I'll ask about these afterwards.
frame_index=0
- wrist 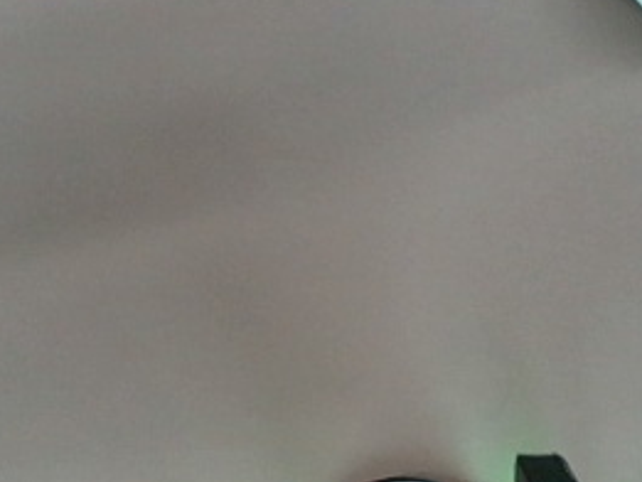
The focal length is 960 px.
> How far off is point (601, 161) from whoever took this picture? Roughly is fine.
673 mm
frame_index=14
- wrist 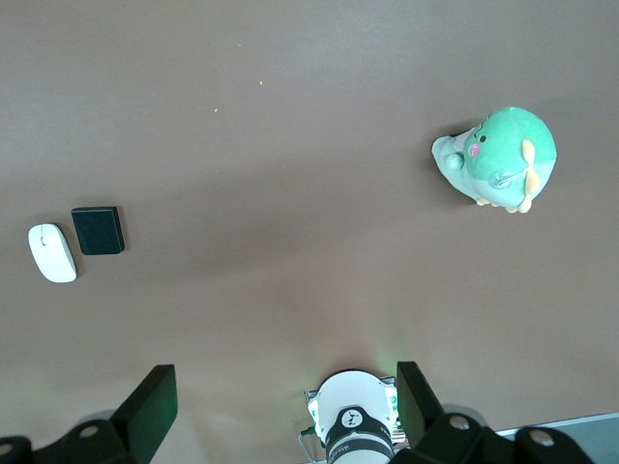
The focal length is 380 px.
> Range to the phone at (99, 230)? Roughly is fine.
643 mm
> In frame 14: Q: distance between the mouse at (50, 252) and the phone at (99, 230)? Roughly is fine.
101 mm
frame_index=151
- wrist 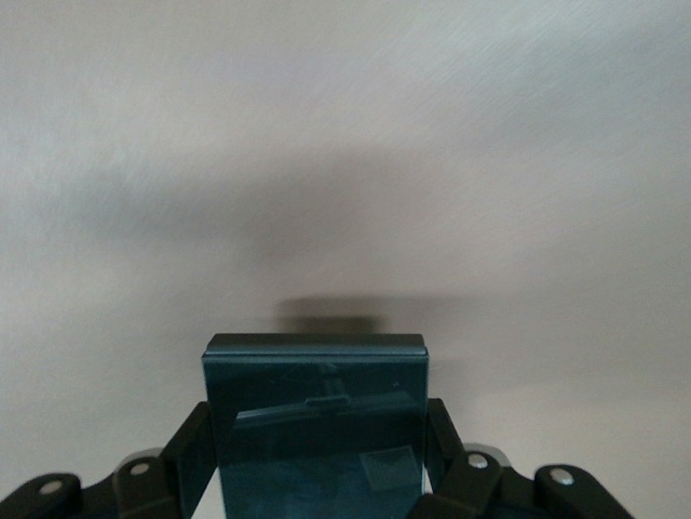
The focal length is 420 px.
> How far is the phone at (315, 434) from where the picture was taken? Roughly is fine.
138 mm
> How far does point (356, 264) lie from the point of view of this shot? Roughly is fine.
165 mm
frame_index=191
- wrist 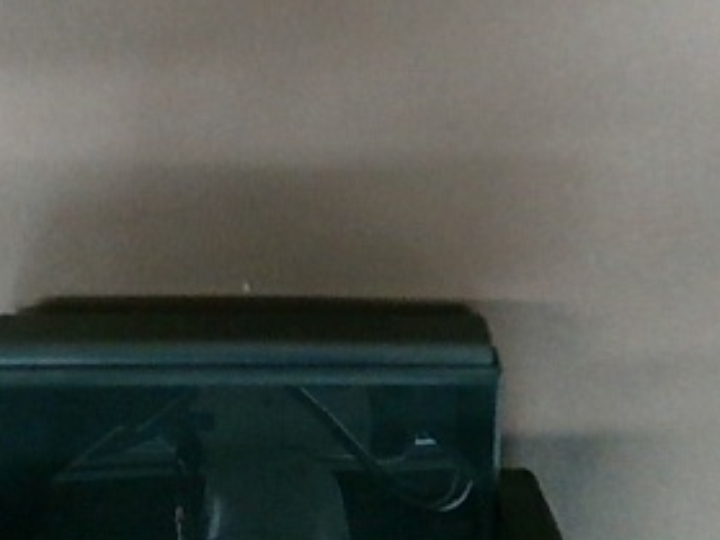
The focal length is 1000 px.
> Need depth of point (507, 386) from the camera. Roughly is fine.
150 mm
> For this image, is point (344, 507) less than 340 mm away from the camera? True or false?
true
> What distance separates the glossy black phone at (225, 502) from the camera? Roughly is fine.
141 mm
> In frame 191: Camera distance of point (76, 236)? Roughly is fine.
140 mm
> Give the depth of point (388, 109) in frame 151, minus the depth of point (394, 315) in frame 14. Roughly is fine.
-569 mm
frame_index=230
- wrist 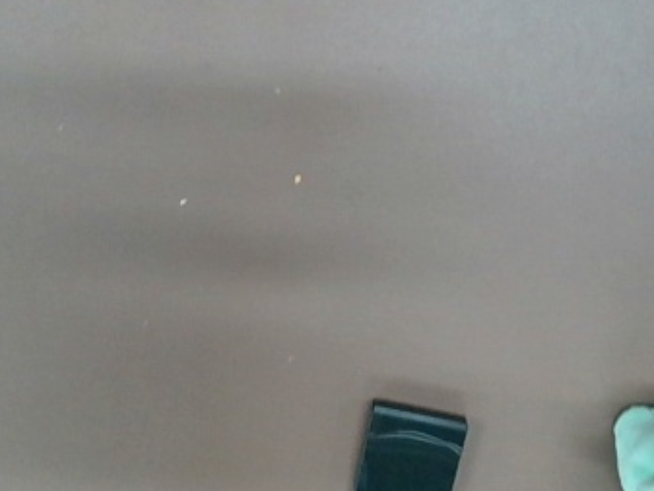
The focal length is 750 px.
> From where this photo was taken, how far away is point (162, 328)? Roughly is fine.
561 mm
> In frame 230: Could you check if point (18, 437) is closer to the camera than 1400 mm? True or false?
true
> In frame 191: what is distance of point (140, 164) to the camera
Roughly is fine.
135 mm
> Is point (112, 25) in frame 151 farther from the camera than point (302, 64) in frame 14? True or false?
false
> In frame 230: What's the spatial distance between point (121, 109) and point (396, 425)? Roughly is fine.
298 mm
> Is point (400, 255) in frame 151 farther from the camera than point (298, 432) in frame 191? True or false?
true
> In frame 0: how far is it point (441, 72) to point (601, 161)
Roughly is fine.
133 mm
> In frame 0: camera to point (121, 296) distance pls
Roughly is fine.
713 mm
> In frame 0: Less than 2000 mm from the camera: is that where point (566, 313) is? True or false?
true
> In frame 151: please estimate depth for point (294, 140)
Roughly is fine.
151 mm
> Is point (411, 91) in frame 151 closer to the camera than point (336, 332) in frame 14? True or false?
true
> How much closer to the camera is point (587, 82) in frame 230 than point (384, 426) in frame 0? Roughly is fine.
279 mm
